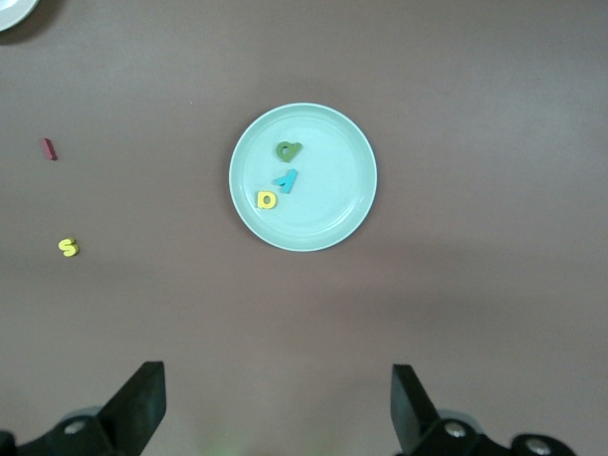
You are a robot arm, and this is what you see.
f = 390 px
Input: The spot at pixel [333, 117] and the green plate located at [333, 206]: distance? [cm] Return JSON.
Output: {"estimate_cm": 12.1}
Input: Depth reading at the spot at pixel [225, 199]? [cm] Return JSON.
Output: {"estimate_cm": 54.6}
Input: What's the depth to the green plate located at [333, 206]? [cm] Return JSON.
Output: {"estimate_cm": 54.8}
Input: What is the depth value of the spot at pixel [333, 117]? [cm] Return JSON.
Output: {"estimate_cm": 50.6}
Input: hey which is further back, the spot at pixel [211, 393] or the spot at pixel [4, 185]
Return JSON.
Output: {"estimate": "spot at pixel [211, 393]"}
